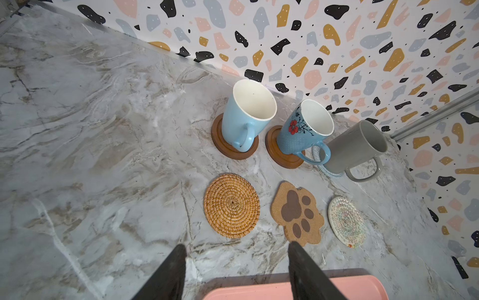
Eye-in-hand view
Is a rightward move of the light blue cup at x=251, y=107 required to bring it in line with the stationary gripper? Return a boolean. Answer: false
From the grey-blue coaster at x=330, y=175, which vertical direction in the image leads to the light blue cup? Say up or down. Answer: up
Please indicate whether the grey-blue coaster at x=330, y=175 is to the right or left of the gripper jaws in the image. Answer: right
